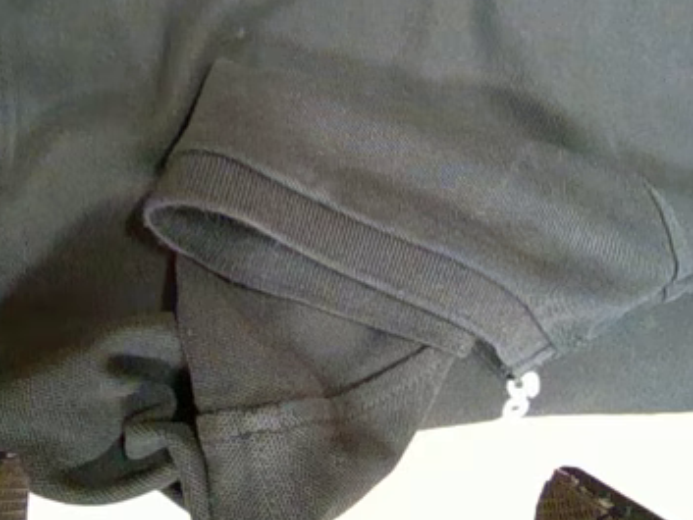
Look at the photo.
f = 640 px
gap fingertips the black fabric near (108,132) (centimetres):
13.1
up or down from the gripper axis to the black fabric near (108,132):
up
